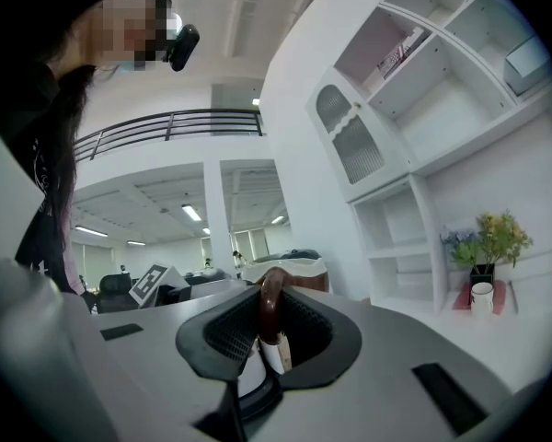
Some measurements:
point (194,245) or the brown handle at (270,302) in front:
brown handle at (270,302)
point (188,257) camera depth (cm):
509
depth at point (325,127) (cm):
61
distance camera to point (278,95) (cm):
149
depth to point (265,153) (cm):
194
point (188,148) observed depth (cm):
158
point (297,201) camera range (cm):
155
